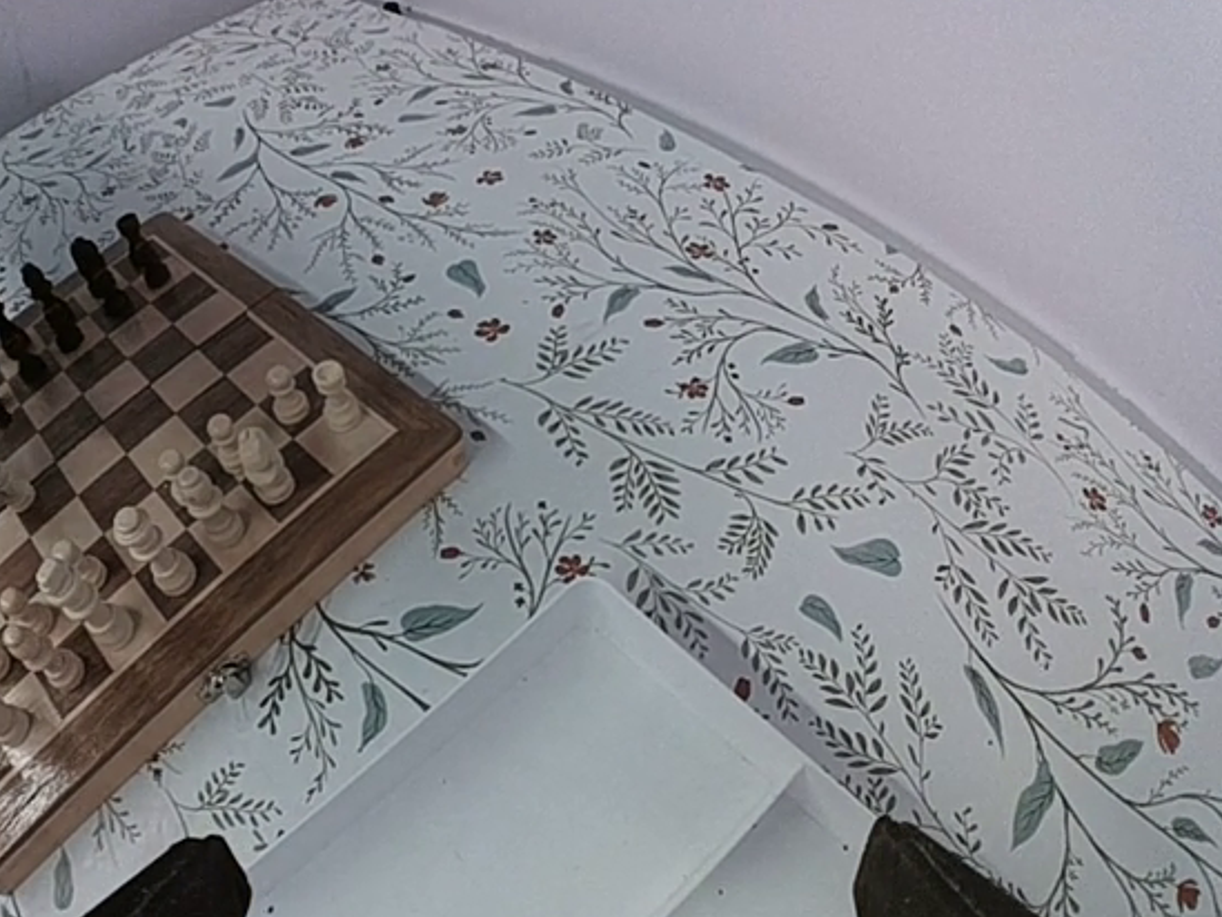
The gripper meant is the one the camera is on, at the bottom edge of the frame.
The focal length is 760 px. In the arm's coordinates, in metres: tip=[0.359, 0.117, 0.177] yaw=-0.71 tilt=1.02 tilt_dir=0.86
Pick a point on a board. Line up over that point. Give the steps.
Board: pixel (143, 383)
Spot straight below the gripper: (551, 913)
Error right in the picture ≈ -0.197 m
Error up in the picture ≈ 0.230 m
Picture right, in the arm's axes = (cos(yaw), sin(yaw)) = (cos(-0.71), sin(-0.71)) = (0.758, -0.652)
Picture up, in the arm's axes = (-sin(yaw), cos(yaw)) = (0.652, 0.758)
Move = error right × picture right + error up × picture up = -0.197 × (0.758, -0.652) + 0.230 × (0.652, 0.758) = (0.001, 0.303) m
Goal = tip + move = (0.359, 0.117) + (0.001, 0.303) = (0.360, 0.420) m
Distance to move = √(0.001² + 0.303²) = 0.303 m
Already lined up (within 0.02 m)? 0.303 ≥ 0.02, so no
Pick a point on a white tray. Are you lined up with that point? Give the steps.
White tray: pixel (548, 862)
Spot straight below the gripper: (551, 913)
Error right in the picture ≈ -0.001 m
Error up in the picture ≈ 0.019 m
Picture right, in the arm's axes = (cos(yaw), sin(yaw)) = (cos(-0.71), sin(-0.71)) = (0.758, -0.652)
Picture up, in the arm's axes = (-sin(yaw), cos(yaw)) = (0.652, 0.758)
Move = error right × picture right + error up × picture up = -0.001 × (0.758, -0.652) + 0.019 × (0.652, 0.758) = (0.012, 0.015) m
Goal = tip + move = (0.359, 0.117) + (0.012, 0.015) = (0.371, 0.132) m
Distance to move = √(0.012² + 0.015²) = 0.019 m
Lined up (within 0.02 m)? 0.019 < 0.02, so yes
